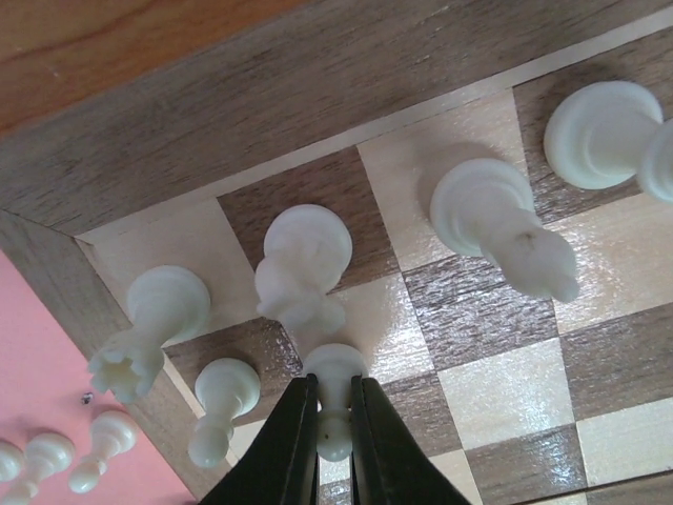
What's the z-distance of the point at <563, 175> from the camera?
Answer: roughly 7.7 cm
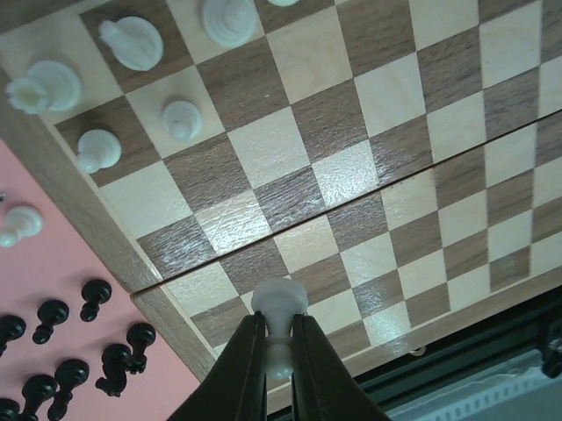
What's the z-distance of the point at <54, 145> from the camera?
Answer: roughly 13.9 cm
